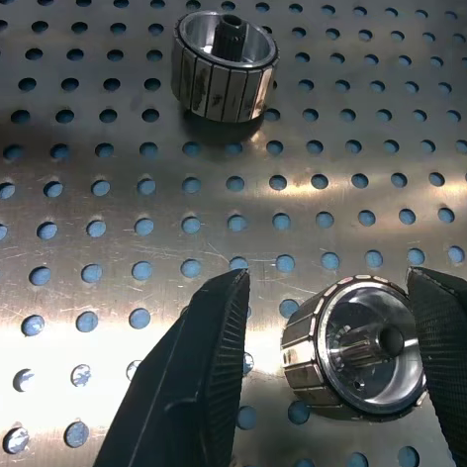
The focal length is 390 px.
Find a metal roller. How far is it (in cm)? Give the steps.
Pixel: (356, 344)
Endpoints: (337, 282), (362, 415)
Span in pixels = sqrt((362 - 337)**2 + (415 - 282)**2) = 135 px
Physical span ~ 3.7 cm
Distance = focal length * physical span / span in pixels = 390 * 3.7 / 135 = 10.7 cm
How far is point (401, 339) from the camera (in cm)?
10.6
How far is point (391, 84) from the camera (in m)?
0.197
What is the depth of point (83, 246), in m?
0.140
